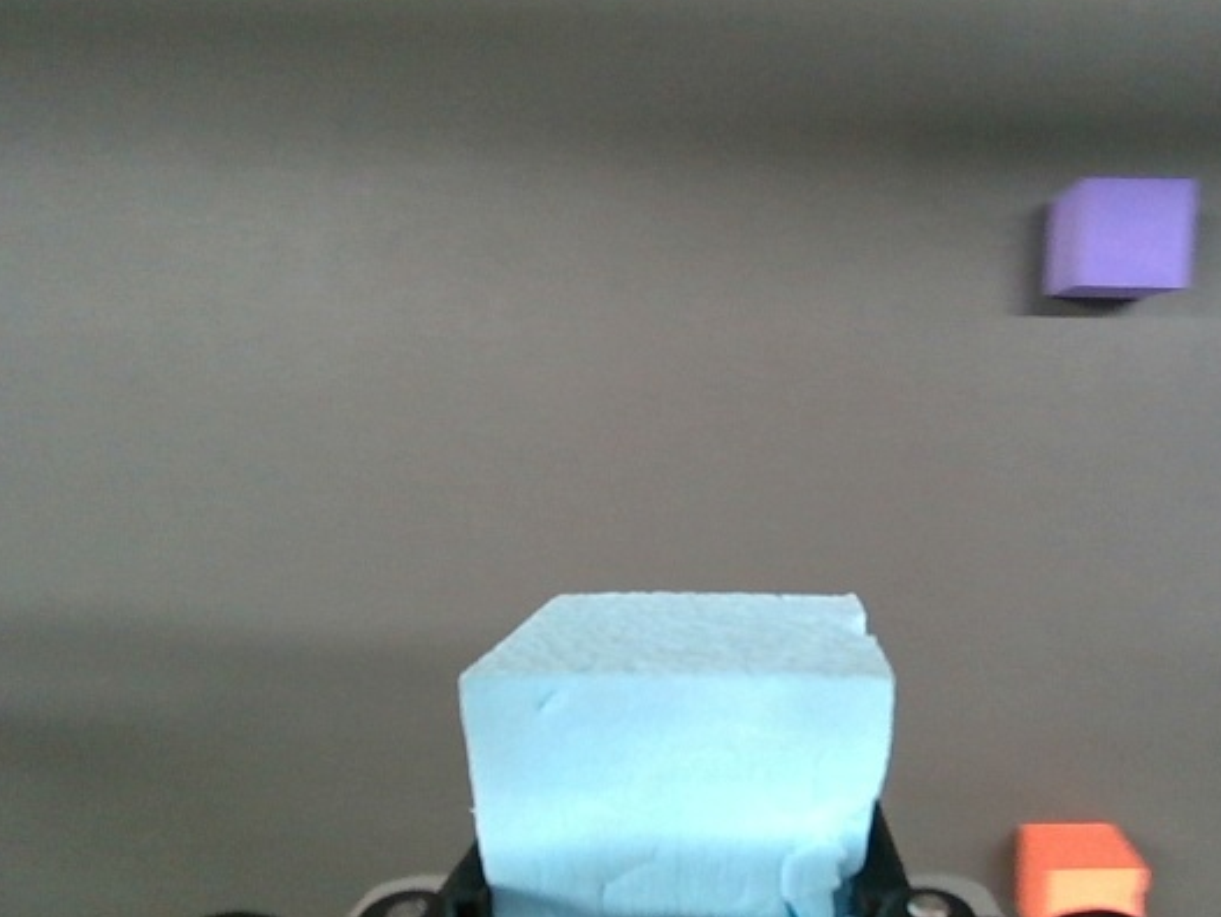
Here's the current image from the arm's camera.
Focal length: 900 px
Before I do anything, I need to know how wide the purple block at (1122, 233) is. approximately 0.081 meters
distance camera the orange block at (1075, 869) approximately 0.560 meters
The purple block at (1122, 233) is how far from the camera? approximately 0.503 meters
